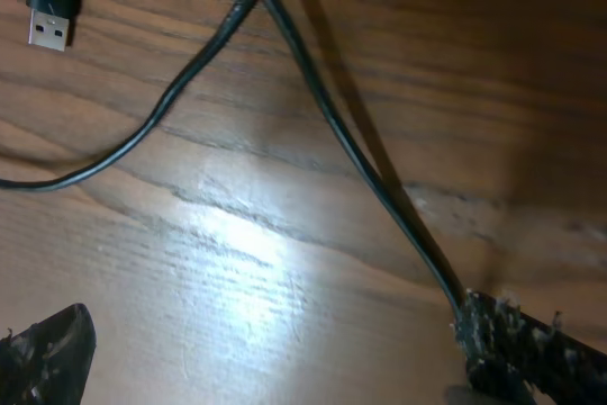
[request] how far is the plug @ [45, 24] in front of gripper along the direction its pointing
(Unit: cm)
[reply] 8.2 centimetres
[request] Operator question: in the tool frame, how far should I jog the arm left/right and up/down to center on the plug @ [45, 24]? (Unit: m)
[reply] left by 0.085 metres and up by 0.075 metres
